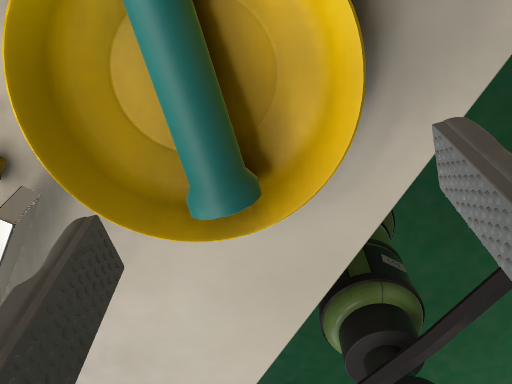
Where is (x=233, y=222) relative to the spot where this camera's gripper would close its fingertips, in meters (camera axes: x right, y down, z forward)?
(-0.019, 0.019, 0.194)

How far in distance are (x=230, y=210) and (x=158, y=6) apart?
12.9cm

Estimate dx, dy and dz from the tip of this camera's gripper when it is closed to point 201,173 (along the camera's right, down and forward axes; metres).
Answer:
(-0.038, -0.015, 0.154)

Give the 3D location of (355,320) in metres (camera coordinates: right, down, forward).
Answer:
(0.141, 0.182, 0.661)

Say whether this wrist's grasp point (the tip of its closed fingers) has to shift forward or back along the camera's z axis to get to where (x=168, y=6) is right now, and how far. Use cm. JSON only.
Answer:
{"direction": "forward", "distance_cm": 12.1}

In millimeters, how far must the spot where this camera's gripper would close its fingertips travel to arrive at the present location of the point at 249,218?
193

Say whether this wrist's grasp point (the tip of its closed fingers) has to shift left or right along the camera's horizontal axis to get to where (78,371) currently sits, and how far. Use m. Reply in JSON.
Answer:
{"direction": "left", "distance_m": 0.048}

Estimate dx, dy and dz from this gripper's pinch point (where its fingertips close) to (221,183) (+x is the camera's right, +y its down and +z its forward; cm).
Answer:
(-2.5, -0.8, 15.6)

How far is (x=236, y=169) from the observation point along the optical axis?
0.306 meters

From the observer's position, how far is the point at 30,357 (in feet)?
0.333

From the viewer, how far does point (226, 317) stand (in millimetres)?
436

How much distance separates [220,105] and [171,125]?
0.110 ft

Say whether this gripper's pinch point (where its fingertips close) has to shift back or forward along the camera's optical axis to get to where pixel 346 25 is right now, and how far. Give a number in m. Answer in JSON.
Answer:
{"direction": "forward", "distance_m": 0.129}

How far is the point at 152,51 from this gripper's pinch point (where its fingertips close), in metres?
0.169

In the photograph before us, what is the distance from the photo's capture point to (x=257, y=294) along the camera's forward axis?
42.3cm

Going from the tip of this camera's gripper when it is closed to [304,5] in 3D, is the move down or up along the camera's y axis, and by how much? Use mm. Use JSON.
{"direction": "up", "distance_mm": 120}

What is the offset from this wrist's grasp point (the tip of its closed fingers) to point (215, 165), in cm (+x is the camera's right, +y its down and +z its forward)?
(-2.9, -2.0, 15.2)

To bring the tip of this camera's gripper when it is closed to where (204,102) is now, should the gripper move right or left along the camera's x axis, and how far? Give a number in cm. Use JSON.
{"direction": "left", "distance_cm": 3.5}

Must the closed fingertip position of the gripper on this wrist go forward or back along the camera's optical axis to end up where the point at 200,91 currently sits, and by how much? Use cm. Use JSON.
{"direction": "forward", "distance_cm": 13.8}

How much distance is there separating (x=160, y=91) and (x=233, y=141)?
0.182 ft
